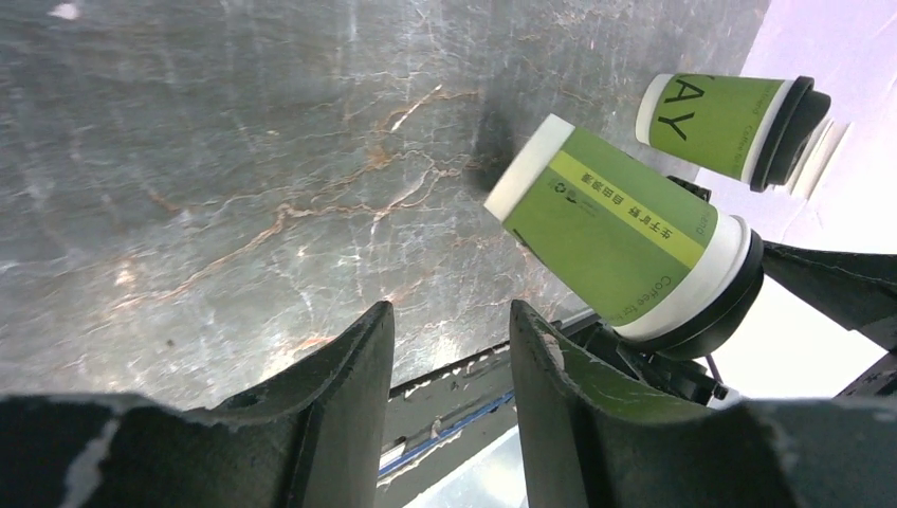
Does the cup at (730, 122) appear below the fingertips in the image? No.
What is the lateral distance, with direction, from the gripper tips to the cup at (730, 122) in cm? The arm's lateral step to align the jaws with the cup at (730, 122) is 21.3 centimeters right.
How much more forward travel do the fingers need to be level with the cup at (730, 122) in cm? Counting only the direction the gripper points, the cup at (730, 122) is ahead of the jaw tips by 21.7 centimeters.
